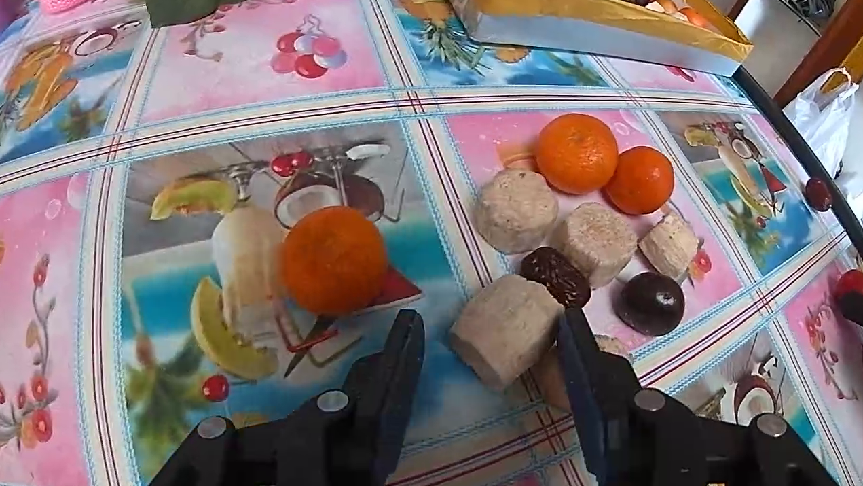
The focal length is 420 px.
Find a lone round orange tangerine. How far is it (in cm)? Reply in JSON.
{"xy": [333, 260], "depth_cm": 11.1}
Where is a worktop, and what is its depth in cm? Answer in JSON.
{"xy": [234, 79], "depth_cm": 16.8}
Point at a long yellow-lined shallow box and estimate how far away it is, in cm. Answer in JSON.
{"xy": [561, 4], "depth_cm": 22.2}
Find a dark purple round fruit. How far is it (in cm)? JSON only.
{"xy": [652, 301], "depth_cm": 14.4}
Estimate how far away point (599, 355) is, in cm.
9.4
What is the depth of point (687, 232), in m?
0.165
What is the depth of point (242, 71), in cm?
17.2
